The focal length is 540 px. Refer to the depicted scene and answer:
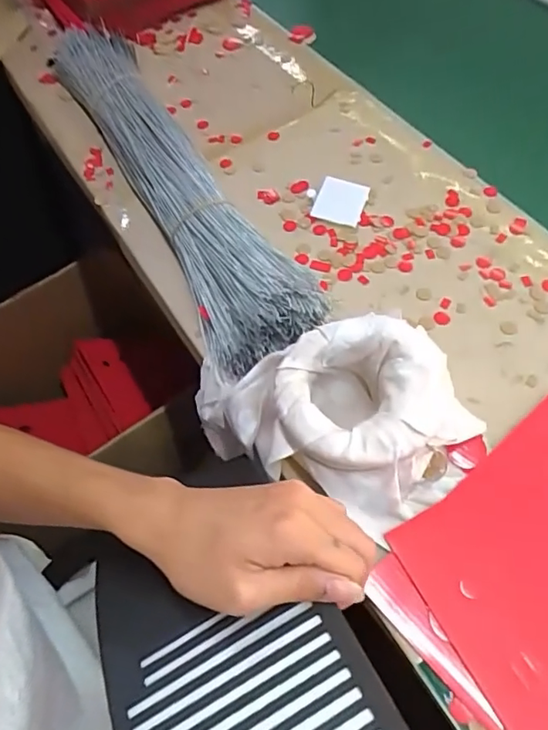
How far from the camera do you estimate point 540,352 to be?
1.462 feet

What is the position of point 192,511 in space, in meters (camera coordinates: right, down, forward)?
(-0.045, 0.081, 0.297)

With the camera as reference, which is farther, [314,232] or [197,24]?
[197,24]

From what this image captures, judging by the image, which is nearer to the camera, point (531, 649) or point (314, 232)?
point (531, 649)

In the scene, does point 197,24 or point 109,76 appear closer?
point 109,76

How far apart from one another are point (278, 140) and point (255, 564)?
0.501 m

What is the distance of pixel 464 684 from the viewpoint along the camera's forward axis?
33.0 cm

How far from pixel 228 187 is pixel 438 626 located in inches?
18.02

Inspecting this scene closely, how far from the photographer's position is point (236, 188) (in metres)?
0.575

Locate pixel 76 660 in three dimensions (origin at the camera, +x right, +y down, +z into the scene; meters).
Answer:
(-0.142, 0.214, 0.387)

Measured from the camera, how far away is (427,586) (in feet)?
1.176

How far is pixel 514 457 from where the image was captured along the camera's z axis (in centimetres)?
39.6

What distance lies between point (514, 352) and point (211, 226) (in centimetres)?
28.3

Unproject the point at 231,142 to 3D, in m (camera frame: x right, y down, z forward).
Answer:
(-0.049, -0.257, 0.619)

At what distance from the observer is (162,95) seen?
68.7 cm

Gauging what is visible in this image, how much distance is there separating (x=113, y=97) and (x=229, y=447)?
428mm

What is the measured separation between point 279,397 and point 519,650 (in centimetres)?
22.0

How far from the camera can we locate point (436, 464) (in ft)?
1.308

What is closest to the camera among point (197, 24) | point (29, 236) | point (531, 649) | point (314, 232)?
point (531, 649)

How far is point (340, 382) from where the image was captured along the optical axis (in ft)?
1.407

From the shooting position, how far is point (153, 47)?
2.483 ft

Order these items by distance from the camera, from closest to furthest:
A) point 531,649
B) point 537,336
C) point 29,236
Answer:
point 531,649 → point 537,336 → point 29,236

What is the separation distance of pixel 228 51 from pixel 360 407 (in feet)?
1.837
